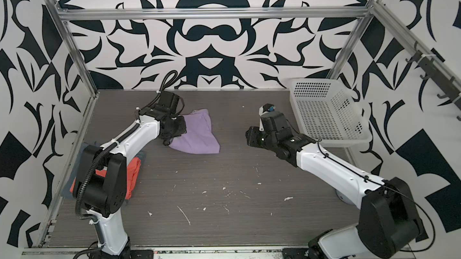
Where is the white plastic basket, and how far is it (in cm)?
(326, 114), 113.9 cm
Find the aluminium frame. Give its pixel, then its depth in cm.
(371, 12), 91.4 cm
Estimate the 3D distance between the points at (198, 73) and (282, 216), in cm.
72.3
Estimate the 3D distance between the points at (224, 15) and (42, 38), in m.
0.688
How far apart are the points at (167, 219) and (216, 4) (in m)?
0.815
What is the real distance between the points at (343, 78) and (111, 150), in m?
1.084
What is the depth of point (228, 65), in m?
1.176
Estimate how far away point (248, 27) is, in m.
1.024
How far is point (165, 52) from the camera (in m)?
1.120
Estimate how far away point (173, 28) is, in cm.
102.7
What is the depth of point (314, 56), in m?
1.134
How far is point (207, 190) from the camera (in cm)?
90.6
